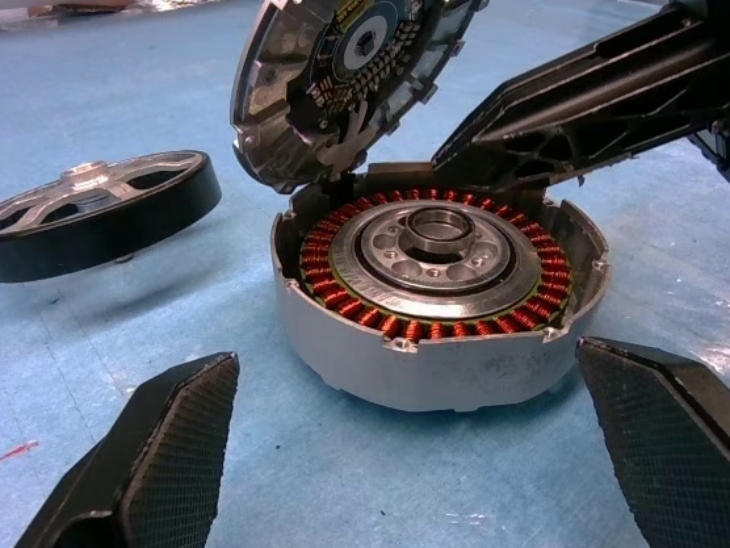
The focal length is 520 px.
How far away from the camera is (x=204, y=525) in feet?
0.280

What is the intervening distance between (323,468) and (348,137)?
9.7cm

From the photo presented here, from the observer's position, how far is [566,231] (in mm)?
158

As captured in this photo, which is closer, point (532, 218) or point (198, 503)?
point (198, 503)

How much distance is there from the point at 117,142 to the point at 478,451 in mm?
248

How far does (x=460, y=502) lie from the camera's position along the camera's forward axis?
0.117m

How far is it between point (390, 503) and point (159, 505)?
0.064 metres

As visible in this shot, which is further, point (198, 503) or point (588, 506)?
point (588, 506)

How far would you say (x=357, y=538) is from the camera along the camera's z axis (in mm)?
110

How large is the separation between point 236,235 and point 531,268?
11.5 centimetres

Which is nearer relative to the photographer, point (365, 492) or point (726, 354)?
point (365, 492)

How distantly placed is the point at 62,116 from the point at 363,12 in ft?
0.839

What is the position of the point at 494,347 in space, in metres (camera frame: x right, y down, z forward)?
(0.028, 0.016, 0.113)

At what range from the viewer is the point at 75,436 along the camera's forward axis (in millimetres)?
130

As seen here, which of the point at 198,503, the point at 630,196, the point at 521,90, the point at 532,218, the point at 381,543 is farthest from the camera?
the point at 630,196

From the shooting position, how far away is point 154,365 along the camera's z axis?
0.150 m

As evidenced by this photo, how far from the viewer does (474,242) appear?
0.144 metres

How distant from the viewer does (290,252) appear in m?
0.155

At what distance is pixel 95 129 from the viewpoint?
0.290 m

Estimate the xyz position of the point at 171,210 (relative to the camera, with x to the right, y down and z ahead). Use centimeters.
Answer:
(-6.1, -2.0, 16.1)

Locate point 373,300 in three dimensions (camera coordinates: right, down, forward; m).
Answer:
(0.002, 0.007, 0.131)

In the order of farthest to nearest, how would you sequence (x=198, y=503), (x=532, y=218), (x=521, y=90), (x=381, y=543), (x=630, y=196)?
(x=630, y=196)
(x=532, y=218)
(x=521, y=90)
(x=381, y=543)
(x=198, y=503)

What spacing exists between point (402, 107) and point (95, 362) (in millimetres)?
123
